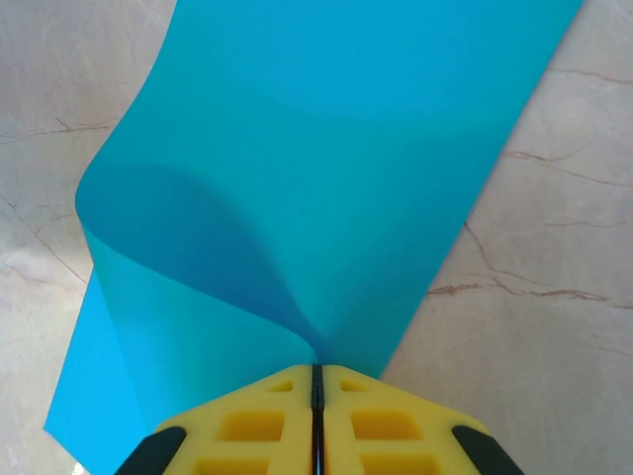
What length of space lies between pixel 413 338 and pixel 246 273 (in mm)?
45

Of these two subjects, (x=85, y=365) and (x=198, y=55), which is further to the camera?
(x=85, y=365)

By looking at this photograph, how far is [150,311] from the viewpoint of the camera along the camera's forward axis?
0.386 ft

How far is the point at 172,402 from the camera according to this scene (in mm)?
117

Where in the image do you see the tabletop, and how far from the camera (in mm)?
(554, 248), 76 mm

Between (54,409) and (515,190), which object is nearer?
(515,190)

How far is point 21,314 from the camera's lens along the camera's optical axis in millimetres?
143

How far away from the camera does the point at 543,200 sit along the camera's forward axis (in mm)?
76

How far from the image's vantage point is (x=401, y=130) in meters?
0.085

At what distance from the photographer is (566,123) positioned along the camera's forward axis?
0.074m

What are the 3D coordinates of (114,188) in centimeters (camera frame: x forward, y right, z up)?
(12.0, -6.1, 1.6)

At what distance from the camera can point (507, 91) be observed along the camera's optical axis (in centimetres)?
7.7

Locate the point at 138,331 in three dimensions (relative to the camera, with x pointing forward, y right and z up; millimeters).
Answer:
(121, -54, -29)

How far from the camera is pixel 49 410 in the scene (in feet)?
0.460

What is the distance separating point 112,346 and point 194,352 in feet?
0.112

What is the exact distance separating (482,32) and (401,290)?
0.184 ft

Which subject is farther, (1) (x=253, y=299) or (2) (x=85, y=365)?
(2) (x=85, y=365)

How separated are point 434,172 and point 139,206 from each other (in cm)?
8.5
